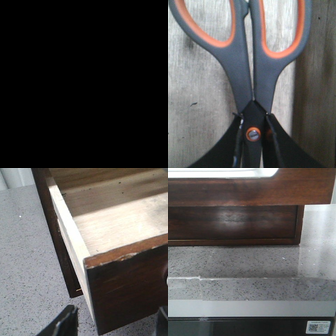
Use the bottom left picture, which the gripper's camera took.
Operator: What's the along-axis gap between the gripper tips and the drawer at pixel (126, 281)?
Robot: 2.9 centimeters.
